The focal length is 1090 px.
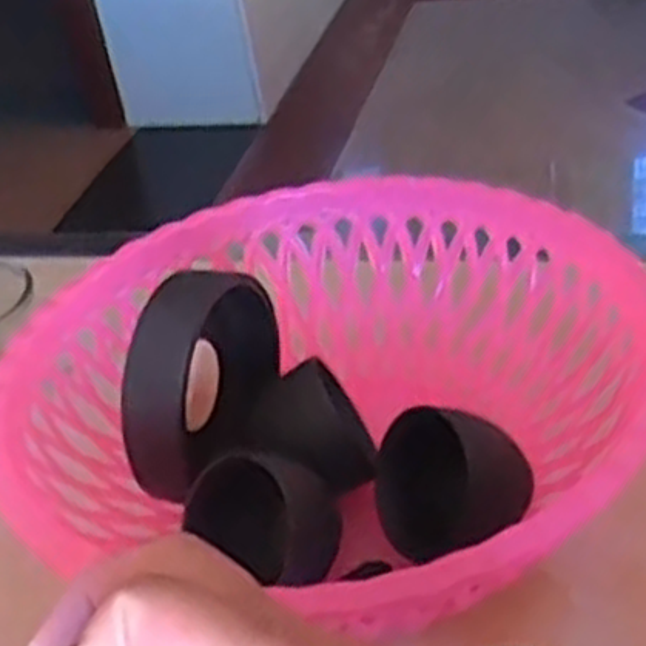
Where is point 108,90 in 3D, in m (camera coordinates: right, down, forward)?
(-0.498, -0.542, 2.540)

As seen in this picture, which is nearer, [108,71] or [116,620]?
[116,620]

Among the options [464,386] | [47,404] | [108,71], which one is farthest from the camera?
[108,71]

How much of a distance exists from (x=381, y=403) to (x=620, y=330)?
5.05 inches

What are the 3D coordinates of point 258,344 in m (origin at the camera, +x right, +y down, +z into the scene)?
(-0.029, 0.009, 0.489)

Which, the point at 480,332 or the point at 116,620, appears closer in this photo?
the point at 116,620

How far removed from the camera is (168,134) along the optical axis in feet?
8.645

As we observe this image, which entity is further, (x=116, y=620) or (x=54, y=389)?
(x=54, y=389)

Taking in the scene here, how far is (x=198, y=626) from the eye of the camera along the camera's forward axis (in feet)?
0.804

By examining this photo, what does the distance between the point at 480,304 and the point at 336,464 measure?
0.405 feet

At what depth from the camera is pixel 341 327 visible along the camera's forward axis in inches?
21.42

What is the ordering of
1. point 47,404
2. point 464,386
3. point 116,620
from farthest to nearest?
point 464,386
point 47,404
point 116,620

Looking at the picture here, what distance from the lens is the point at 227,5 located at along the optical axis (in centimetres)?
235.1

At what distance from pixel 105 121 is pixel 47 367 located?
2.279 meters

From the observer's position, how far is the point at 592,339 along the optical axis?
1.505ft

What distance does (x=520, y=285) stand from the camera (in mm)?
505

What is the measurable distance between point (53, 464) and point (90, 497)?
20 millimetres

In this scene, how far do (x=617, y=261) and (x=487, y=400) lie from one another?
93mm

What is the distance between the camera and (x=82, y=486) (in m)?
0.455

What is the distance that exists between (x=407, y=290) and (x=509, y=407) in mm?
83

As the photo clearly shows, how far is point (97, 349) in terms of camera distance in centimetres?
50.0

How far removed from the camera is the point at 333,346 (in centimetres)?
54.1

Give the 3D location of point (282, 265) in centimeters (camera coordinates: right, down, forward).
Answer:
(-2.0, -2.9, 54.7)
